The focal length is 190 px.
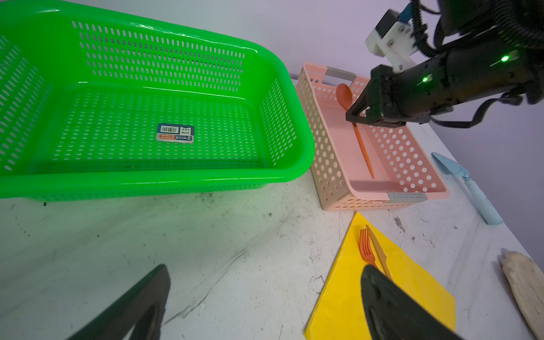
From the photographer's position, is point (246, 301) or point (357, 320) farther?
point (357, 320)

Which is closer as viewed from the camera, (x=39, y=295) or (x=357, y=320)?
(x=39, y=295)

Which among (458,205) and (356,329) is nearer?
(356,329)

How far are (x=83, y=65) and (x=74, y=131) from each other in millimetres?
102

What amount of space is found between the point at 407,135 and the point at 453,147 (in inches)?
15.39

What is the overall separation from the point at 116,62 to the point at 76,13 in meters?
0.06

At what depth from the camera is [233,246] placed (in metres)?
0.26

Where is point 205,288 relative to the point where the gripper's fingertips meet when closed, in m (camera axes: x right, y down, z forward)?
(-0.071, 0.081, 0.128)

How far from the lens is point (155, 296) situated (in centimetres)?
8.3

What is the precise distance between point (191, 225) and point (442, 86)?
32.8cm

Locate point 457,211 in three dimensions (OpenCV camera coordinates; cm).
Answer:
(43.2, 9.4, 43.4)

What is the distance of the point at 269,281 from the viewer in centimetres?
24.6

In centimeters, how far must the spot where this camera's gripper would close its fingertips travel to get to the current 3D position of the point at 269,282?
17.5

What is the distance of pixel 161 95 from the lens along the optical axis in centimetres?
34.2

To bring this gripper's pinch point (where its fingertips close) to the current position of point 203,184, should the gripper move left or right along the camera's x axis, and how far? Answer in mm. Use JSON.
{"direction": "left", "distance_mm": 63}

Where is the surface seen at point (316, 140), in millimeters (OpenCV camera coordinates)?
(86, -44, 339)

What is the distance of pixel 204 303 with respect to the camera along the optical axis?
0.21 metres

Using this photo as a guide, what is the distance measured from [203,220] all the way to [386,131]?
0.42 meters

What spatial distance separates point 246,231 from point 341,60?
50.4 cm

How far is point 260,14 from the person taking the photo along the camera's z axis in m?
0.41

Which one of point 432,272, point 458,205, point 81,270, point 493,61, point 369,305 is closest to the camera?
point 369,305

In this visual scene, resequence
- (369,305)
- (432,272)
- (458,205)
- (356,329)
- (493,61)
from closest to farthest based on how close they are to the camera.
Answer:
(369,305)
(493,61)
(356,329)
(432,272)
(458,205)

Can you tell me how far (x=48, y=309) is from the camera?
0.587 ft

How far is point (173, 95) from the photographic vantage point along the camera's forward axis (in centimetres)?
34.9

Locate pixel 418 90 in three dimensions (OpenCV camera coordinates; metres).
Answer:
(0.176, -0.083, 0.223)

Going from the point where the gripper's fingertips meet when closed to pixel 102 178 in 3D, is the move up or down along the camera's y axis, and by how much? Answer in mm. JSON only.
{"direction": "up", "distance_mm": 42}

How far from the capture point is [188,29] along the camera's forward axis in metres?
0.30
